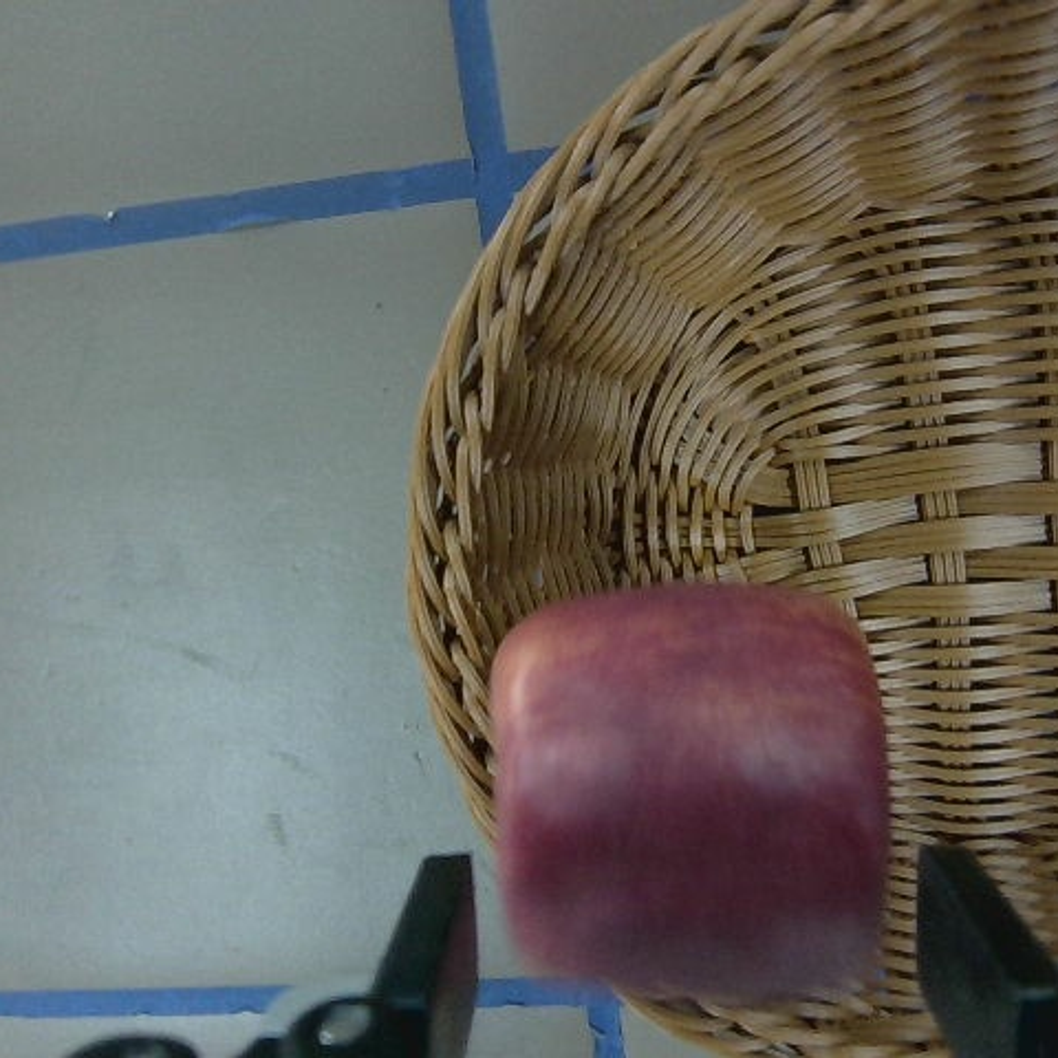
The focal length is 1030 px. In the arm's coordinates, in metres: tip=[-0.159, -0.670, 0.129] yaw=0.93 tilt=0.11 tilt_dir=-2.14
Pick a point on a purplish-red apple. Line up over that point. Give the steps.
Purplish-red apple: pixel (691, 785)
Where the gripper would land: (696, 854)
Error right in the picture ≈ -0.001 m
Error up in the picture ≈ 0.012 m
Picture right, in the arm's axes = (cos(yaw), sin(yaw)) = (cos(0.93), sin(0.93)) = (0.598, 0.802)
Picture up, in the arm's axes = (-sin(yaw), cos(yaw)) = (-0.802, 0.598)
Move = error right * picture right + error up * picture up = -0.001 * (0.598, 0.802) + 0.012 * (-0.802, 0.598) = (-0.010, 0.006) m
New position = tip + move = (-0.159, -0.670) + (-0.010, 0.006) = (-0.169, -0.664) m
Distance to move = sqrt((-0.010)^2 + 0.006^2) = 0.012 m
Lined up before the move (within 0.02 m)? 0.012 < 0.02, so yes
